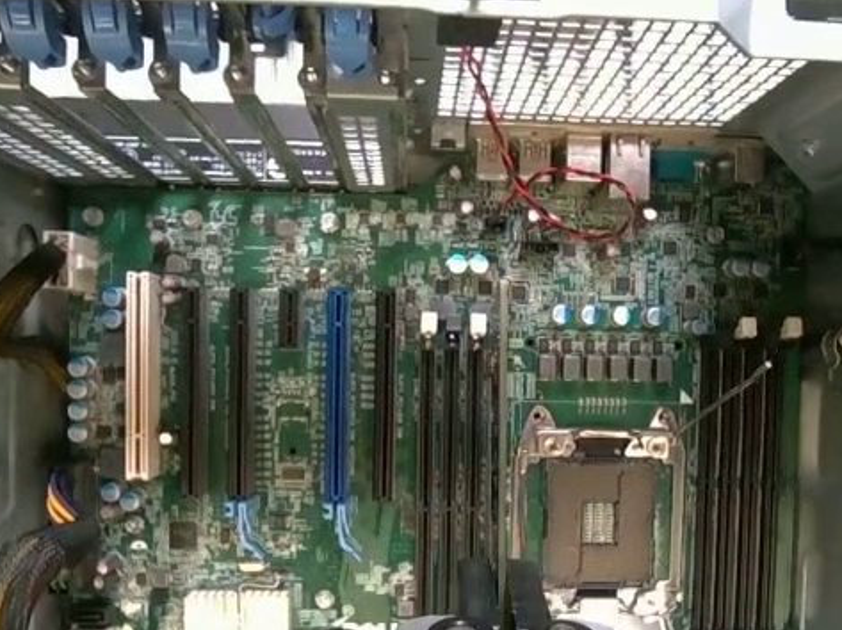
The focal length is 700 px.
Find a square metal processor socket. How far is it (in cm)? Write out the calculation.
Pixel: (599, 504)
Opposite edges: (599, 463), (599, 584)
Size in the image = 584 − 463 = 121 px
Real size ≈ 5.5 cm
Depth = focal length × real size / size in the image = 700 × 5.5 / 121 = 31.8 cm
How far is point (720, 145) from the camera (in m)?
0.290
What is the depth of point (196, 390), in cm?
29.8
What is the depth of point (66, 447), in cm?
30.3
